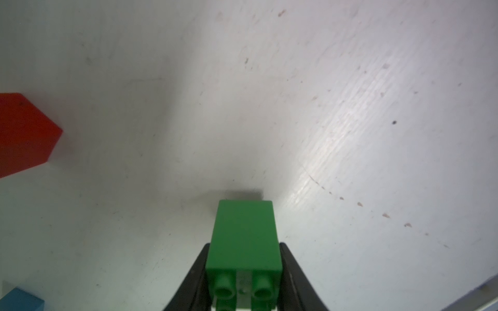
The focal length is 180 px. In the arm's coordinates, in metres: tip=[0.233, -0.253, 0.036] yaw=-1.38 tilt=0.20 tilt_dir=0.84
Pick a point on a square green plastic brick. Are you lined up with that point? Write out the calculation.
Square green plastic brick: at (244, 260)
Spot straight below the gripper: (246, 251)
Gap right in the image ≈ 0.001 m
Gap up in the image ≈ 0.013 m, ignoring height (the point only appears below the landing spot because of the viewpoint)
Image right, in the arm's axes = (cos(yaw), sin(yaw)) = (cos(-1.38), sin(-1.38)) = (0.190, -0.982)
Image up, in the arm's axes = (-sin(yaw), cos(yaw)) = (0.982, 0.190)
Move = gap right × image right + gap up × image up = 0.001 × (0.190, -0.982) + 0.013 × (0.982, 0.190) = (0.013, 0.001) m
Target = tip + move = (0.233, -0.253) + (0.013, 0.001) = (0.246, -0.252) m
Length of the move = √(0.013² + 0.001²) = 0.013 m
Lined up (within 0.02 m)? 0.013 < 0.02, so yes
